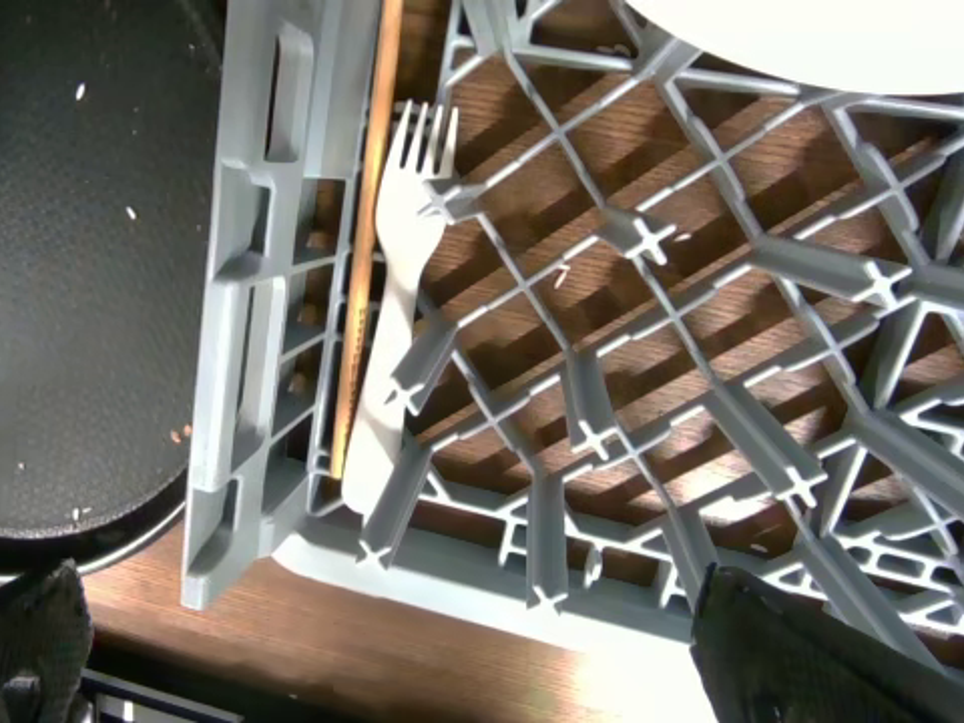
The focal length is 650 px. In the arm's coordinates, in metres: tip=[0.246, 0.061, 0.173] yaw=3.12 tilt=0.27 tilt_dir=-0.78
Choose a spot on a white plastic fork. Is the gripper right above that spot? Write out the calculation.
White plastic fork: at (408, 227)
Going straight down, the gripper lands at: (482, 339)
Error right in the picture: about -0.026 m
Error up in the picture: about 0.045 m
Picture right, in the arm's axes = (cos(yaw), sin(yaw)) = (cos(3.12), sin(3.12)) = (-1.000, 0.022)
Picture up, in the arm's axes = (-sin(yaw), cos(yaw)) = (-0.022, -1.000)
Move = error right * picture right + error up * picture up = -0.026 * (-1.000, 0.022) + 0.045 * (-0.022, -1.000) = (0.025, -0.046) m
Goal = tip + move = (0.246, 0.061) + (0.025, -0.046) = (0.271, 0.015) m
Length of the move = sqrt(0.025^2 + (-0.046)^2) = 0.052 m
Lined up (within 0.02 m)? 0.052 >= 0.02, so no
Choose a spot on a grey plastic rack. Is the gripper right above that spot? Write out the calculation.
Grey plastic rack: at (262, 515)
Going straight down, the gripper lands at: (482, 339)
Error right in the picture: about -0.075 m
Error up in the picture: about -0.060 m
Picture right, in the arm's axes = (cos(yaw), sin(yaw)) = (cos(3.12), sin(3.12)) = (-1.000, 0.022)
Picture up, in the arm's axes = (-sin(yaw), cos(yaw)) = (-0.022, -1.000)
Move = error right * picture right + error up * picture up = -0.075 * (-1.000, 0.022) + (-0.060) * (-0.022, -1.000) = (0.076, 0.058) m
Goal = tip + move = (0.246, 0.061) + (0.076, 0.058) = (0.322, 0.119) m
Length of the move = sqrt(0.076^2 + 0.058^2) = 0.096 m
Lined up (within 0.02 m)? 0.096 >= 0.02, so no
